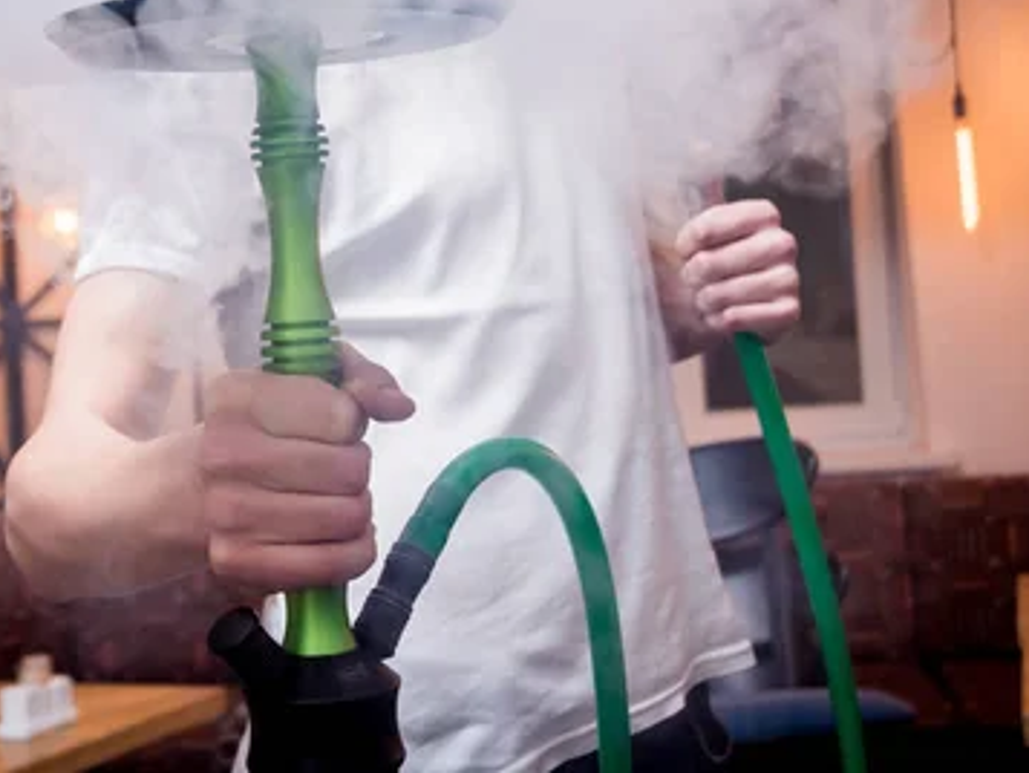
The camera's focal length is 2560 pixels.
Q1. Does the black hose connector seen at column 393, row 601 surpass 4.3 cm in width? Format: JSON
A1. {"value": false}

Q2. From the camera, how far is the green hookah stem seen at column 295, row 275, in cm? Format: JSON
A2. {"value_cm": 115.1}

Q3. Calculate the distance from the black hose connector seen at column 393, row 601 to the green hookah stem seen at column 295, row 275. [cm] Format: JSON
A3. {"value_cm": 15.9}

